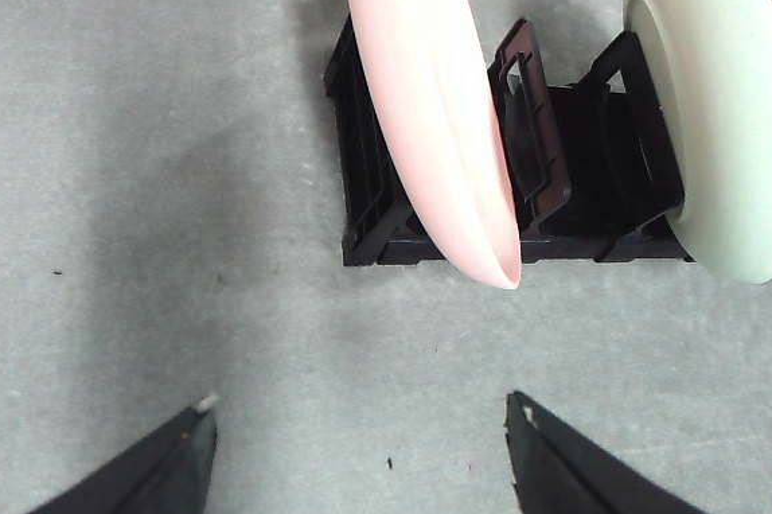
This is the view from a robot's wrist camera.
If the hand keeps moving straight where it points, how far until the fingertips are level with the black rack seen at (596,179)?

10.4 inches

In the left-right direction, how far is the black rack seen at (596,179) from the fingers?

Right by 5.6 inches

